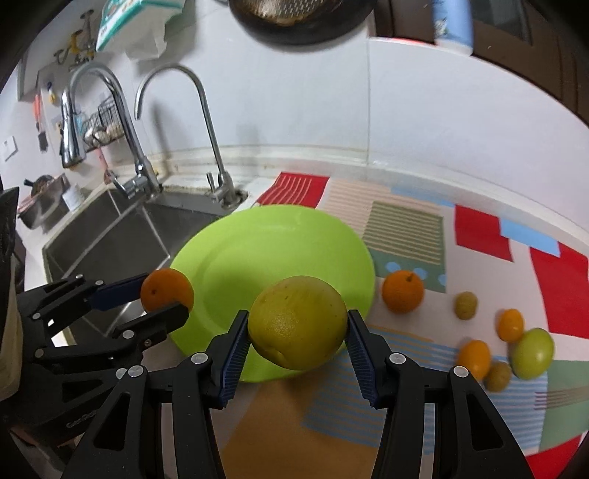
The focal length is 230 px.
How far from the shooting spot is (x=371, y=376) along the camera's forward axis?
0.231ft

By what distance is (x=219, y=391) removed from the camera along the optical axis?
64 mm

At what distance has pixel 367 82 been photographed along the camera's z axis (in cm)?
24.0

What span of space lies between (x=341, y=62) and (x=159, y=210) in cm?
45.3

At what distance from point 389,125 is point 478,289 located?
25.2cm

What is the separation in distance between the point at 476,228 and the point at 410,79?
0.23 m

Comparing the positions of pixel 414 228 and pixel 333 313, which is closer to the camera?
pixel 333 313

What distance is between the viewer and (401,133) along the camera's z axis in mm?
275

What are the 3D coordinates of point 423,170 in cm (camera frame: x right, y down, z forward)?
(19.3, -12.9, 29.5)

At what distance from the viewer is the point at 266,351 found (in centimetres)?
9.6

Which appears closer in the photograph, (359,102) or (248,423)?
(248,423)

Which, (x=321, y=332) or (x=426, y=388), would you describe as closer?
(x=426, y=388)

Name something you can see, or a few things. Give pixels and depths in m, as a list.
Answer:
- patterned mat [405,228]: 0.272 m
- large yellow fruit [296,328]: 0.093 m

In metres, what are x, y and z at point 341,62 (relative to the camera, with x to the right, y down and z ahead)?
(0.062, -0.269, 0.232)

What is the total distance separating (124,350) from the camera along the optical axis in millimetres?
81

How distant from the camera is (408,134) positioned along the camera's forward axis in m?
0.27

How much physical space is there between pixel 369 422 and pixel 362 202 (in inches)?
10.92

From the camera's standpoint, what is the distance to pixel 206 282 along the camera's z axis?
0.766ft
